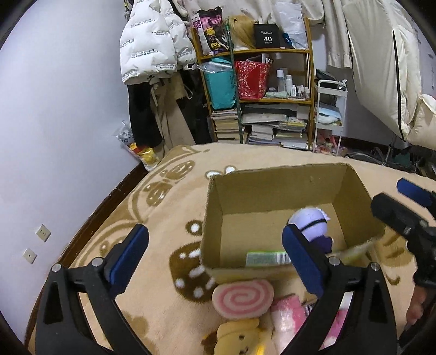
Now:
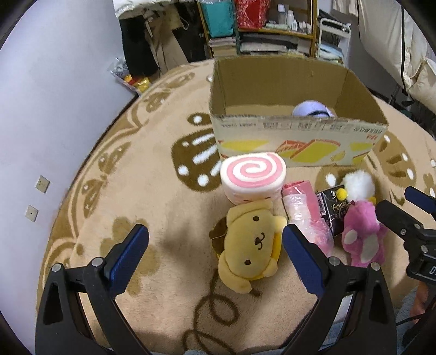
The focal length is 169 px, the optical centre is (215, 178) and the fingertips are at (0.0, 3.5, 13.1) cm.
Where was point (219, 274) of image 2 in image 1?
out of view
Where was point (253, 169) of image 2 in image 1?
[241, 298]
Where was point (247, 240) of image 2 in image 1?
[232, 352]
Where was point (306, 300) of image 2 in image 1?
out of view
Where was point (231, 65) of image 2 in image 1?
[228, 180]
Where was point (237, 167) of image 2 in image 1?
[227, 296]
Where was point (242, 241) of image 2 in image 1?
[228, 352]
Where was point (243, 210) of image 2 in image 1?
[231, 329]
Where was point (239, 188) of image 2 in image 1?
[227, 315]
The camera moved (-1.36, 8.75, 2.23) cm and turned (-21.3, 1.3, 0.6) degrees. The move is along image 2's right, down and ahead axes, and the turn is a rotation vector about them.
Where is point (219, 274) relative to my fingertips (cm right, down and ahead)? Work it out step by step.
In image 1: out of view, so can't triangulate
Estimated depth ≈ 17.0 cm
Right of the camera ≈ 0.4 cm
Down from the camera ≈ 10.9 cm
Offset = (right, down, depth) - fingertips = (0.4, 10.9, 17.0) - (0.0, 3.5, 13.1) = (0.4, 7.4, 3.9) cm
Between the fingers? no
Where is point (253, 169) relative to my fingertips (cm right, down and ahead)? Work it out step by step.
In image 1: (241, 298)
Lens distortion: too large to triangulate
Estimated depth ≈ 18.8 cm
Right of the camera = (x - centre x) · depth / focal length = (253 - 215) · 18.8 / 169 = 4.2 cm
Down from the camera = (y - centre y) · depth / focal length = (169 - 178) · 18.8 / 169 = -1.0 cm
Offset = (right, down, depth) - fingertips = (4.2, -1.0, 18.8) - (0.0, 3.5, 13.1) = (4.2, -4.5, 5.7) cm
Between the fingers? no
